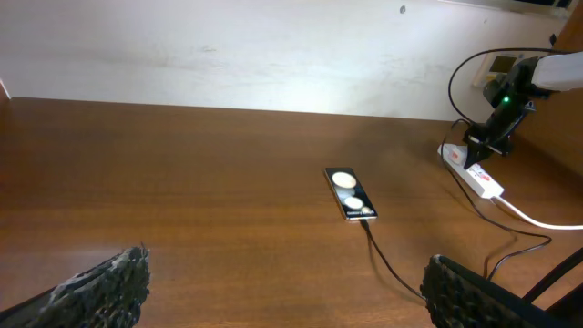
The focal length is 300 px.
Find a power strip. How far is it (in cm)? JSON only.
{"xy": [475, 176], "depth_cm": 74.8}
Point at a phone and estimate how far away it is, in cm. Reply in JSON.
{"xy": [357, 208], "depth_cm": 61.7}
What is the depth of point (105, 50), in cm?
73.9
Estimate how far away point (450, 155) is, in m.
0.824
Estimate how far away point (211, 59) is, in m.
0.800
